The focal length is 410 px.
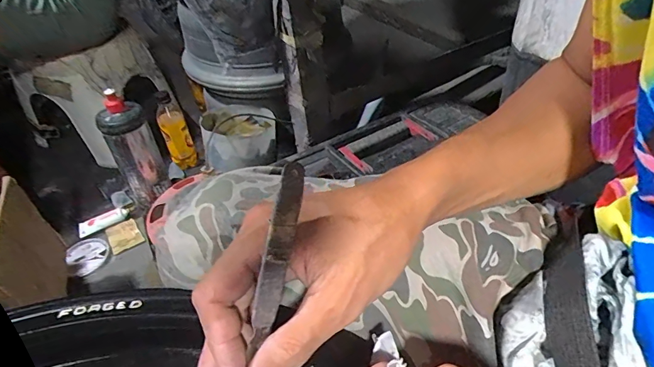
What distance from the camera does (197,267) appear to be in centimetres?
26.8

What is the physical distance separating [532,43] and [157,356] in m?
0.63

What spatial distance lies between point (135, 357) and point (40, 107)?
1.00 meters

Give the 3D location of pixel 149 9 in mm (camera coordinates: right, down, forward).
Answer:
(-483, -477, 1120)

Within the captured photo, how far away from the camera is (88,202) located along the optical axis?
0.88m

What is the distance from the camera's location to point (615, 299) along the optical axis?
24.7 cm

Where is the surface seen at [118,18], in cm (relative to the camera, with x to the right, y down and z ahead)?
(-42.4, -33.6, 83.5)

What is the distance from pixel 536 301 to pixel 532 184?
82 millimetres

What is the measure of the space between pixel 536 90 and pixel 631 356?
194 millimetres

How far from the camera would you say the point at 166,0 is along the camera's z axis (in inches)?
42.96

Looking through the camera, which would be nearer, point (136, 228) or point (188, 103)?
point (136, 228)

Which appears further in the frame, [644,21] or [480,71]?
[480,71]

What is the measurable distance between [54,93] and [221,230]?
787 millimetres

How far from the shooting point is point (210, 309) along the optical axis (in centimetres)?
19.9

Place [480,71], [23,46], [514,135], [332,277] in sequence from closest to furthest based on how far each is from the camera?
[332,277]
[514,135]
[23,46]
[480,71]

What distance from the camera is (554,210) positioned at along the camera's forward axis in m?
0.34

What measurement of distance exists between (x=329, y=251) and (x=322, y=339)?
0.144ft

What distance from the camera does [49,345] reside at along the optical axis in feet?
0.87

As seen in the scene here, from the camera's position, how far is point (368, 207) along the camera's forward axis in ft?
0.72

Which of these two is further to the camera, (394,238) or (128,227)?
(128,227)

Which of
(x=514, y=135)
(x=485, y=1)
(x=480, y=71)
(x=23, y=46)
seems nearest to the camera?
(x=514, y=135)

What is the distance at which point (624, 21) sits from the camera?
228 millimetres

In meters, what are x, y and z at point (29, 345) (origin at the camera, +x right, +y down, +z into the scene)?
(-0.188, 0.102, 0.259)
